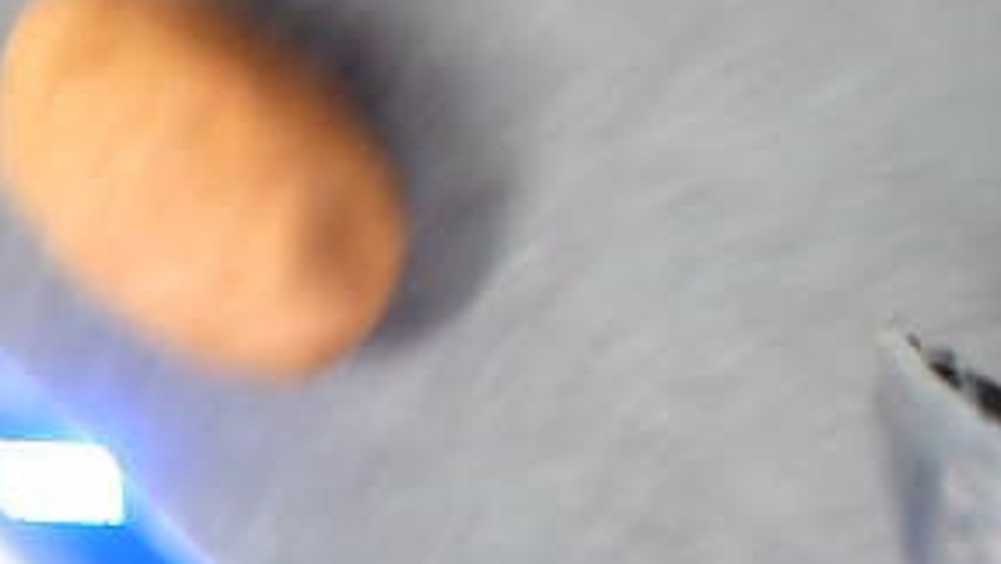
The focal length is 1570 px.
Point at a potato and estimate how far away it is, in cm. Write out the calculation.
Pixel: (187, 169)
Edge pixels: (28, 7), (359, 338)
Span in pixels = sqrt((359 - 28)**2 + (338 - 7)**2) = 468 px
Actual span ~ 9.3 cm
Depth = focal length * actual span / span in pixels = 1570 * 9.3 / 468 = 31.2 cm
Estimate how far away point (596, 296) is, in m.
0.295
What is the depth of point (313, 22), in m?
0.330
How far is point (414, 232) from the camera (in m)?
0.313
